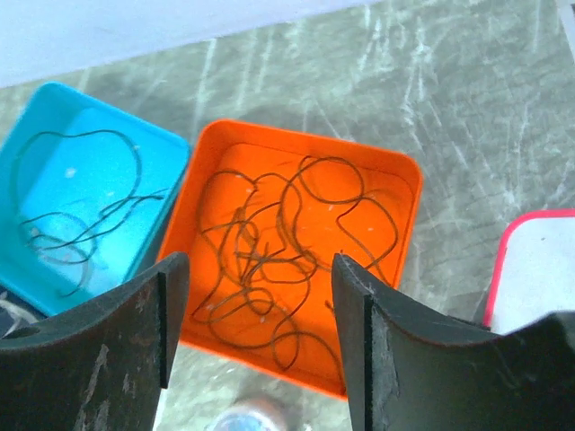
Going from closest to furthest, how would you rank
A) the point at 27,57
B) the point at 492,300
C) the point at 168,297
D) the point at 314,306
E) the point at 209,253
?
the point at 168,297
the point at 492,300
the point at 314,306
the point at 209,253
the point at 27,57

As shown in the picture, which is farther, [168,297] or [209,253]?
[209,253]

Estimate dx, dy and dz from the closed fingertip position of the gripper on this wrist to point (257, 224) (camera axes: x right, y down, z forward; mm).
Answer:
(-17, -9, 209)

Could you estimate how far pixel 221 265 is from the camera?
1.162 ft

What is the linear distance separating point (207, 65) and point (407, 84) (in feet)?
0.66

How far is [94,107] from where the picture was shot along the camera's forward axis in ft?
1.31

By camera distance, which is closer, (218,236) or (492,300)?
(492,300)

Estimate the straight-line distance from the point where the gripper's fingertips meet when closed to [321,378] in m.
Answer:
0.21

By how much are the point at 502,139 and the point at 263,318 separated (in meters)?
0.26

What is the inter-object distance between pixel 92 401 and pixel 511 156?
0.36 meters

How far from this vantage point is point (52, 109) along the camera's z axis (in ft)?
1.27

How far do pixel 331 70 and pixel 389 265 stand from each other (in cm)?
19.5

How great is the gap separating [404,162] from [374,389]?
0.24 m

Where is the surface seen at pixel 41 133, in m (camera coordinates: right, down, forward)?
(-0.252, -0.084, 0.388)

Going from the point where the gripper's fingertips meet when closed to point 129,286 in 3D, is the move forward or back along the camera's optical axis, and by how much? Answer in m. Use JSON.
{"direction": "back", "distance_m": 0.045}

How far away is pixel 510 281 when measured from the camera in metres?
0.29

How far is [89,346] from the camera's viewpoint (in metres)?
0.07

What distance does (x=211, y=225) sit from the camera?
0.36 metres

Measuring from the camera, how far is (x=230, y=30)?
0.41m

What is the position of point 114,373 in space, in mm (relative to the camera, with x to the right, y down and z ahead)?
(-36, 33, 80)

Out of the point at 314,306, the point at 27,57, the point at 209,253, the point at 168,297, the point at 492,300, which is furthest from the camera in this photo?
the point at 27,57

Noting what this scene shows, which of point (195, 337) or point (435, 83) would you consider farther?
point (435, 83)

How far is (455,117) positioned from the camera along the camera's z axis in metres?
0.35

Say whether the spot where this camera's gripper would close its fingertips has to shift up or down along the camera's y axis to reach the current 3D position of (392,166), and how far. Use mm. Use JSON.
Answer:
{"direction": "up", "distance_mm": 59}

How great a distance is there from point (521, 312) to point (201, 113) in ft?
1.07

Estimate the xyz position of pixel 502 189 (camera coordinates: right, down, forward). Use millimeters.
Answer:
(182, -22, 334)

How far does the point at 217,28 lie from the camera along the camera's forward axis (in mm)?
400
